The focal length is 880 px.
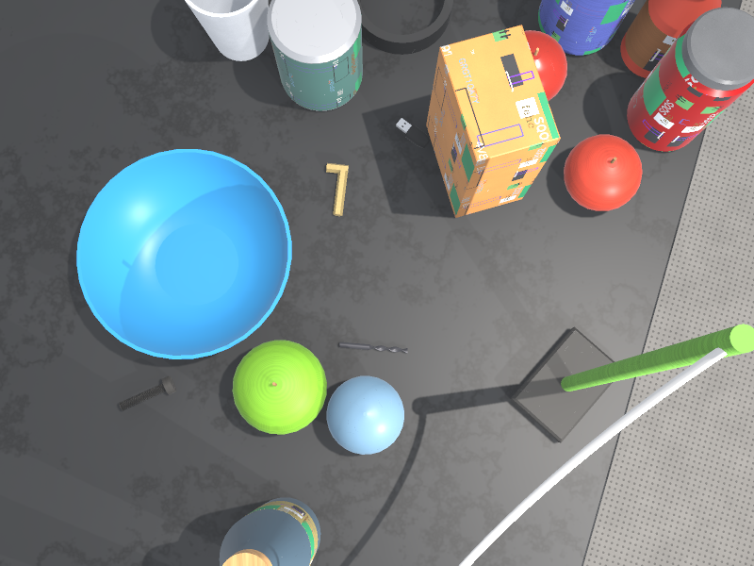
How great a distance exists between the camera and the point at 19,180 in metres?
0.777

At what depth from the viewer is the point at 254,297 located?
74.3 cm

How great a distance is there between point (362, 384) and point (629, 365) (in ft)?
0.755

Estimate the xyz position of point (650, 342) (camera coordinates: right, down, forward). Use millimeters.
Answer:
(530, 116, 1709)

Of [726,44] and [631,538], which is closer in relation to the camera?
[726,44]

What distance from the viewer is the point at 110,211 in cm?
73.4

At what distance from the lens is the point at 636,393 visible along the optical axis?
5.553 ft

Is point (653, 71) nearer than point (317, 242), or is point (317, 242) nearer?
point (653, 71)

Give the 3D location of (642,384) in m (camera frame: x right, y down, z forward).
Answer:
(0.510, 0.195, 1.696)

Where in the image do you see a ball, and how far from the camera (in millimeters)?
[365, 415], 681 millimeters

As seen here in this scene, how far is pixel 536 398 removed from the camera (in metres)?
0.732

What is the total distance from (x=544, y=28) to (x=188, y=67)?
0.321 meters

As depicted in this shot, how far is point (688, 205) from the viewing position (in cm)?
175.7

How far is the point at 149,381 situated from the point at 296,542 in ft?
0.772

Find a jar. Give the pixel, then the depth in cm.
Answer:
(695,80), 65.2 cm

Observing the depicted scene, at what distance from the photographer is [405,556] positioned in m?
0.725

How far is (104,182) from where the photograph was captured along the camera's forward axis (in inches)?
30.59

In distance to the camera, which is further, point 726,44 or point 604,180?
point 604,180

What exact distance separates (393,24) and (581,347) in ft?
1.098
